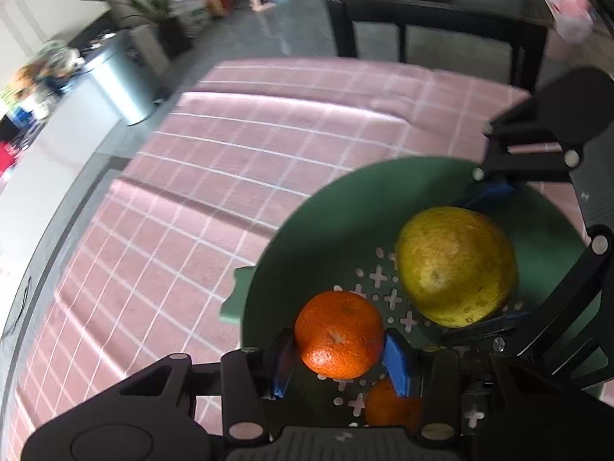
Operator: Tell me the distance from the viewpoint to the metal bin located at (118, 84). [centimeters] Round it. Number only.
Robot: 96
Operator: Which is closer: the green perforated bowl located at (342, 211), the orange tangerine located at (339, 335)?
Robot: orange tangerine
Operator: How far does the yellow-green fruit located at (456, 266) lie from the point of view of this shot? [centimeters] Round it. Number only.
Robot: 14
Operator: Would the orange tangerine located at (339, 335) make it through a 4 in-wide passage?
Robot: yes
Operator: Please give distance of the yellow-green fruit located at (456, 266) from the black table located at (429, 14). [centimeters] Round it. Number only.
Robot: 49
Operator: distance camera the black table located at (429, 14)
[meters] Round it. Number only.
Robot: 0.41
